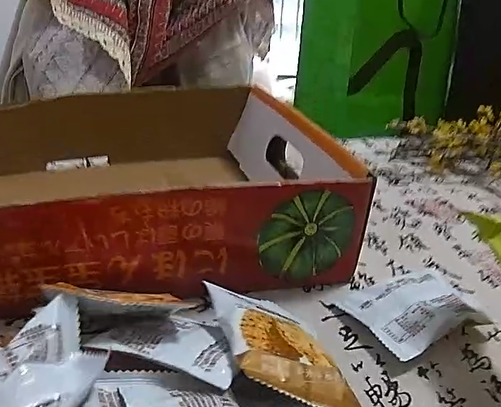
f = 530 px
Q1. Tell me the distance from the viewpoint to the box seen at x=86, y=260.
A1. 26.7 cm

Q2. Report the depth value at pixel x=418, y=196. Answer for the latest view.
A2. 47.5 cm

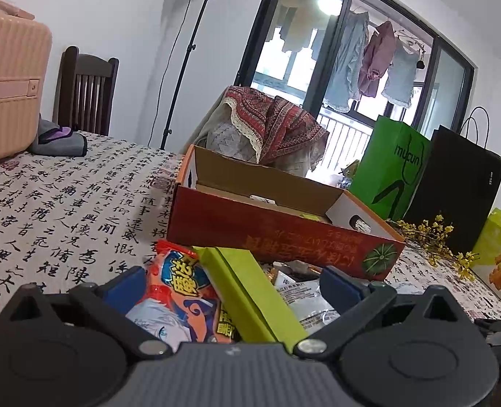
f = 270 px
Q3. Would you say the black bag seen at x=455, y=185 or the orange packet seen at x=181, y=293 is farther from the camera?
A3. the black bag

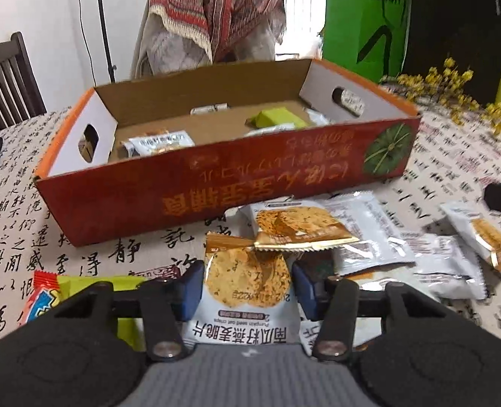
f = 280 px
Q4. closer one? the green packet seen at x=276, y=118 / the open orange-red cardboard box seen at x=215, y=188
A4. the open orange-red cardboard box

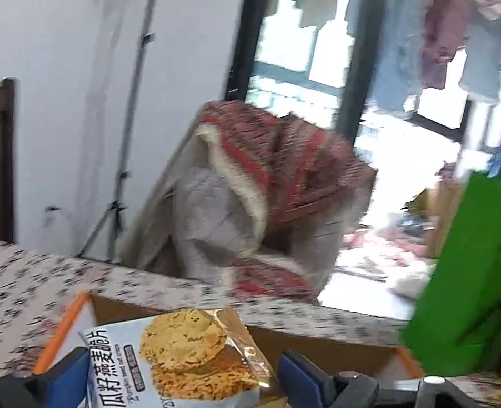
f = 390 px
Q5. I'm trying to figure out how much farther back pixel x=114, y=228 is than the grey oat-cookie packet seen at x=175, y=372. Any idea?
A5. 152.8 cm

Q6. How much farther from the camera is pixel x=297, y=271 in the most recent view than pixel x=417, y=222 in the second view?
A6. 47.4 cm

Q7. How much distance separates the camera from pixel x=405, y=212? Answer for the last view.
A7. 349.8 cm

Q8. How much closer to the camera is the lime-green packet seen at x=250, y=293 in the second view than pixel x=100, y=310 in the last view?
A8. 13.9 cm

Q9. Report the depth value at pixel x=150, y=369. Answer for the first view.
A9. 19.5 cm

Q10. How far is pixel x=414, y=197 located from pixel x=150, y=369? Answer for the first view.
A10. 34.5 cm

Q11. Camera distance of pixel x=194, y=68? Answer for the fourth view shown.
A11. 166.0 cm

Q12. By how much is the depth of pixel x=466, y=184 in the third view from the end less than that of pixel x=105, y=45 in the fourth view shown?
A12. 88.2 cm

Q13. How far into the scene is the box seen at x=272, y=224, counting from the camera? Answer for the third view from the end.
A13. 30.8 cm

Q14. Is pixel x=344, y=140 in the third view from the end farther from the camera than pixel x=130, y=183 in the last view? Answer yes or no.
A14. yes

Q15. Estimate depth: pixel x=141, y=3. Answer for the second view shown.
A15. 100.5 cm

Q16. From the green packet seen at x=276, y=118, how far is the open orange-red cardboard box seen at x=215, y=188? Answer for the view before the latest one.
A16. 15.5 cm

